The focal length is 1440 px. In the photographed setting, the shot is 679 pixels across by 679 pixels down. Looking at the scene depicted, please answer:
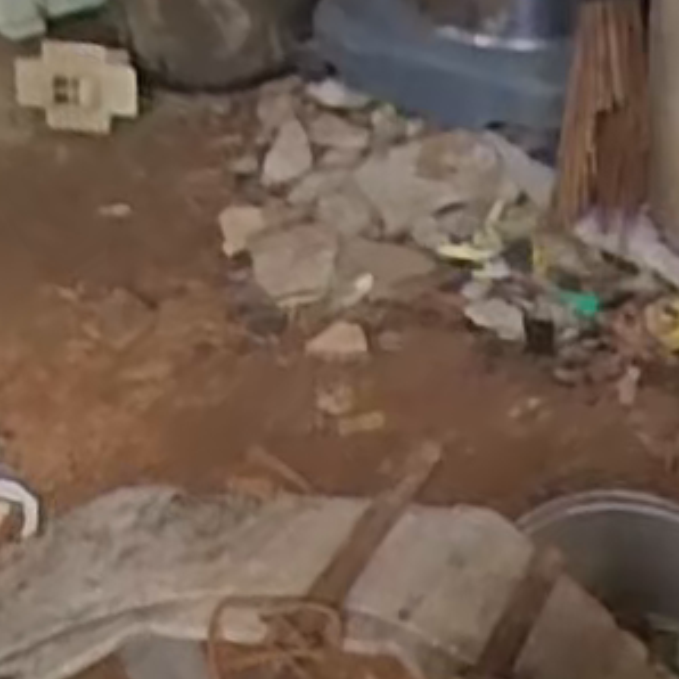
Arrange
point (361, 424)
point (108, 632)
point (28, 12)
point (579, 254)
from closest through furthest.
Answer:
1. point (108, 632)
2. point (361, 424)
3. point (579, 254)
4. point (28, 12)

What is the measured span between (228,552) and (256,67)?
111.5cm

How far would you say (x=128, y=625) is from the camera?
0.586 meters

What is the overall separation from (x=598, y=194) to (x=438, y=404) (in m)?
0.312

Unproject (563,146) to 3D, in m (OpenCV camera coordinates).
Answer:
(0.206, -0.177, 1.319)

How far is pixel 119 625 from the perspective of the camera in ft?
1.923

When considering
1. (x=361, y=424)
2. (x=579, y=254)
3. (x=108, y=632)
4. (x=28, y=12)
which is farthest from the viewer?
(x=28, y=12)

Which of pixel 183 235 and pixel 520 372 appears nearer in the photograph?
pixel 520 372

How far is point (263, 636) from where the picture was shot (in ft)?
1.882

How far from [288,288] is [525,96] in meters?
0.308

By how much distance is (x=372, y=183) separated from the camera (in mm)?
1464

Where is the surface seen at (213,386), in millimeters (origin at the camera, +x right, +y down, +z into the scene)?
(-108, 40, 1245)

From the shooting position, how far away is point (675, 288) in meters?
1.341

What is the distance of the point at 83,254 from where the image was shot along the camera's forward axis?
141.6cm

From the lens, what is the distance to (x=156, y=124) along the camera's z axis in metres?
1.655

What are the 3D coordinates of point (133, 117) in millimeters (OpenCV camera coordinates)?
(-232, -250, 1635)

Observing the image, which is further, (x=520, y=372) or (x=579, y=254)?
(x=579, y=254)

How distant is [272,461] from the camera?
3.790ft

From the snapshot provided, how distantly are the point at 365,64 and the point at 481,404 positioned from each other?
0.508 meters

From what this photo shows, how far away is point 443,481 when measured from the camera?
1.077 m

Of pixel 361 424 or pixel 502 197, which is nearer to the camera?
pixel 361 424

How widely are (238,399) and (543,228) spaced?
1.173 ft

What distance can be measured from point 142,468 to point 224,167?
46.8 centimetres
